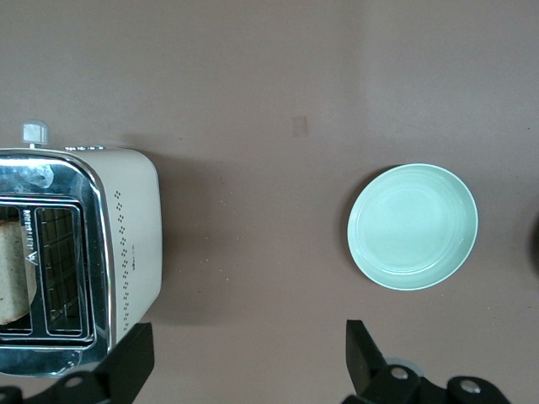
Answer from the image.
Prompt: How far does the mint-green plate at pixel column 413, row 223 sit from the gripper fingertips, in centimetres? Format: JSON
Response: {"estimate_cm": 41.5}

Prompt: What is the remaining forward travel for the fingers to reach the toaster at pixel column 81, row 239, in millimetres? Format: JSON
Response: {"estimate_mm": 161}

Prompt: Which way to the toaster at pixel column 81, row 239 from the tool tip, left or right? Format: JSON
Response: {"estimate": "left"}

